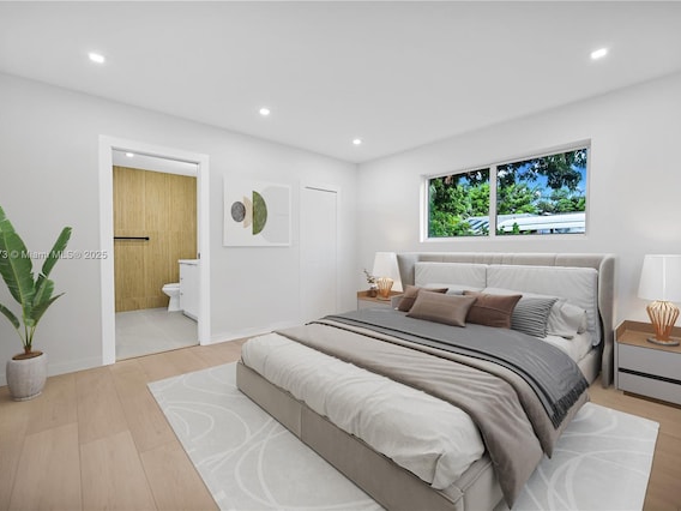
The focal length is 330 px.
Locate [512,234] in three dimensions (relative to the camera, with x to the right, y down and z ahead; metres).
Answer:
(2.01, -0.25, 3.88)

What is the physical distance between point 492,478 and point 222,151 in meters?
4.01

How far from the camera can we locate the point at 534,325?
2.68 m

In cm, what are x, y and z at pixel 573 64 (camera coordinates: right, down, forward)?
(181, -149, 258)

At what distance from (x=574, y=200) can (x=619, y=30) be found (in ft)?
5.38

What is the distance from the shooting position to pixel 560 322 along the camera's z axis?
2.82 metres

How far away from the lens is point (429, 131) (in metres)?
4.06

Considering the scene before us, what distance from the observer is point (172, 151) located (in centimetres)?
360

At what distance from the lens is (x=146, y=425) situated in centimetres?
221

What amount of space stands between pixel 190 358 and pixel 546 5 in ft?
13.5

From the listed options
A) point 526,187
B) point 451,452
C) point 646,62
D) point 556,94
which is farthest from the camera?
point 526,187

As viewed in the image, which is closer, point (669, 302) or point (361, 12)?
point (361, 12)

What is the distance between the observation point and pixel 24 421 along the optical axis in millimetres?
2228

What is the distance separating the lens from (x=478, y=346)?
7.29ft

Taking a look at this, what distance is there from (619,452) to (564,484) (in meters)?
0.55

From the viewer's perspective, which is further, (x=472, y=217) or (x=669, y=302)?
(x=472, y=217)

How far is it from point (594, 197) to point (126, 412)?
4.41 m

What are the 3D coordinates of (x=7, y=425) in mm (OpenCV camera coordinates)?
(-2230, 1134, 2177)

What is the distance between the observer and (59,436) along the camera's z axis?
207 cm

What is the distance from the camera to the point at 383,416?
5.01 feet

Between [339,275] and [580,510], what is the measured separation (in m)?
4.16

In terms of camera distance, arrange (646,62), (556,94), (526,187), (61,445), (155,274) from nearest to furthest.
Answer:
(61,445), (646,62), (556,94), (526,187), (155,274)

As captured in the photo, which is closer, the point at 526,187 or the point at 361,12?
the point at 361,12
